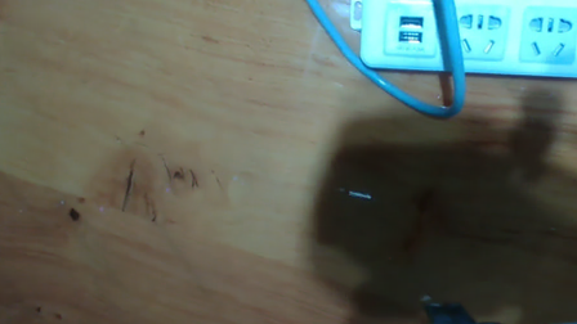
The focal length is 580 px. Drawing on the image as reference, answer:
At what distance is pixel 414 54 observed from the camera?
365mm

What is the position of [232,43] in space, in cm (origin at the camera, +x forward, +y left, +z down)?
(41.3, 3.8, -8.2)

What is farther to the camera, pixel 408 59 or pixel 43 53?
pixel 43 53

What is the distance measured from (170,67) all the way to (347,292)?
21.0cm

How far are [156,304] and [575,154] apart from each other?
0.334m

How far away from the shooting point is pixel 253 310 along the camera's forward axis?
0.457 m

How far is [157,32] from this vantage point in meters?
0.421

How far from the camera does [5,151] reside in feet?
1.516

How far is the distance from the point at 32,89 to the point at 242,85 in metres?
0.155

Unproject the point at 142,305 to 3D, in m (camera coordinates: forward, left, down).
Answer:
(0.473, 0.115, 0.114)

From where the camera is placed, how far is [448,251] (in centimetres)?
41.9

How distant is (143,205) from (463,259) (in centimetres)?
24.3

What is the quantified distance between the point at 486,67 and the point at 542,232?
13.2 centimetres

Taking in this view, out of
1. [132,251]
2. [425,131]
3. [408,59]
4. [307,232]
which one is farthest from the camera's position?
[132,251]

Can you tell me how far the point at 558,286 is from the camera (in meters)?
0.410

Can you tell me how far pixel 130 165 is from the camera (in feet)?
1.468

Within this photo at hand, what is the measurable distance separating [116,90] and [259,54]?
0.355 feet

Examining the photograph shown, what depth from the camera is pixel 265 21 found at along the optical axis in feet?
1.330

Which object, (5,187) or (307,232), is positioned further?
(5,187)

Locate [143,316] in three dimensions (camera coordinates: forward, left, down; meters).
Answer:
(0.474, 0.115, 0.124)

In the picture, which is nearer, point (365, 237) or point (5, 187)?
point (365, 237)

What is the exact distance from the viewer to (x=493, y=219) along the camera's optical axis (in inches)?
16.05

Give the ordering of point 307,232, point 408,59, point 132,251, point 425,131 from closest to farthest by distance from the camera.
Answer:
point 408,59
point 425,131
point 307,232
point 132,251
